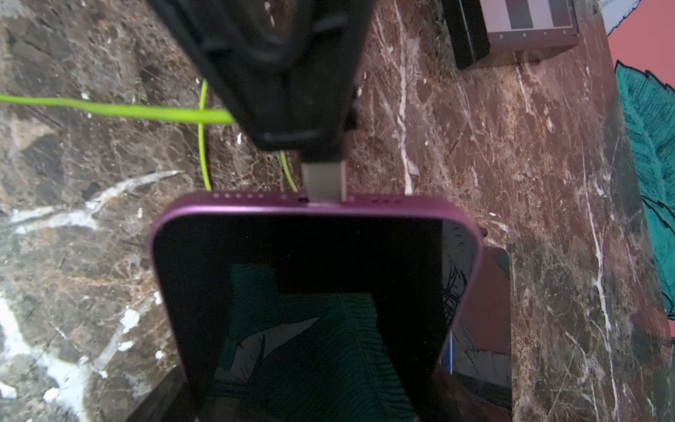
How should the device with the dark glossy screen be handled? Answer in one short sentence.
Hold it gently by its edges and avoid pressing hard on the screen or bending the connector.
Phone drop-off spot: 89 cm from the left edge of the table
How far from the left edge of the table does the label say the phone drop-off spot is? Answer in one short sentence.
The label says it is 89 cm from the left edge.
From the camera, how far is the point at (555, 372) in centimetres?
30.5 cm
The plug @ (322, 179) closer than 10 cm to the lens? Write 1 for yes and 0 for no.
1
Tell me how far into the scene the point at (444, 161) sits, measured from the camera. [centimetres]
24.5 cm
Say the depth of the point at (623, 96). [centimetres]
44.8 cm
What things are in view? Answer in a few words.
Phone, black gripper, connector, green cord, marbled surface, leaf-patterned fabric or print.
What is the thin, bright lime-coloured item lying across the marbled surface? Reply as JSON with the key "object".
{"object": "cord"}
